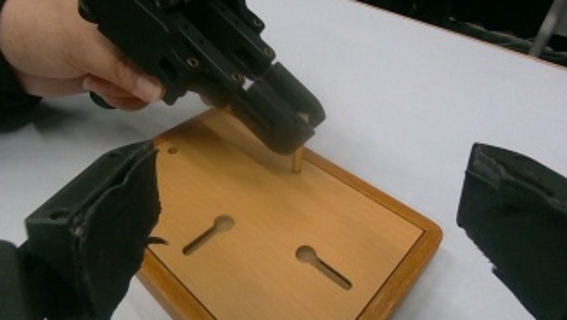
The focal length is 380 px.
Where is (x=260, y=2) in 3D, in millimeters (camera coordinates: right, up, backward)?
(-32, 216, -506)

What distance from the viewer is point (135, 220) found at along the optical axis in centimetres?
8.0

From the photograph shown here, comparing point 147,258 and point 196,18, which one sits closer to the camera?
point 147,258

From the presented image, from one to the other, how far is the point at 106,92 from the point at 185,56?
0.272ft

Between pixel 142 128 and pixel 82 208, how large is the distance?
0.24 m

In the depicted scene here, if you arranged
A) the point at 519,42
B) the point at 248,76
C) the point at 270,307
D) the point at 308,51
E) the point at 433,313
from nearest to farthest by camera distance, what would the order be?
the point at 270,307 < the point at 433,313 < the point at 248,76 < the point at 308,51 < the point at 519,42

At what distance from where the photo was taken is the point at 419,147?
28.3cm

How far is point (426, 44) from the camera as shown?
42.5cm

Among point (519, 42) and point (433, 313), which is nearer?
point (433, 313)

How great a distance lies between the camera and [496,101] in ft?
1.11

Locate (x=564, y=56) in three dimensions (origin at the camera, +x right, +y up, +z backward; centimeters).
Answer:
(131.0, 48.5, -176.9)

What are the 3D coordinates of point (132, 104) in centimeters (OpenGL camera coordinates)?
(-9.8, 3.6, -24.0)

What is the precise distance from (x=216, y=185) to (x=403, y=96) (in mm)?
204

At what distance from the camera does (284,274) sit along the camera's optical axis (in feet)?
0.57

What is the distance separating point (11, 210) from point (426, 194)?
258 millimetres

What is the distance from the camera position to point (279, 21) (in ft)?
1.50

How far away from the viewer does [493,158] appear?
0.274 feet

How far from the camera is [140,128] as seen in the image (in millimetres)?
285

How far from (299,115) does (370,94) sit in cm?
15.8

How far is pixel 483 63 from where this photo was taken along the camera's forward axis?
1.299ft

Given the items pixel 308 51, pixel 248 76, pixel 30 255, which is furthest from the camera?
pixel 308 51

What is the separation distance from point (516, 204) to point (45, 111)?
1.079 feet
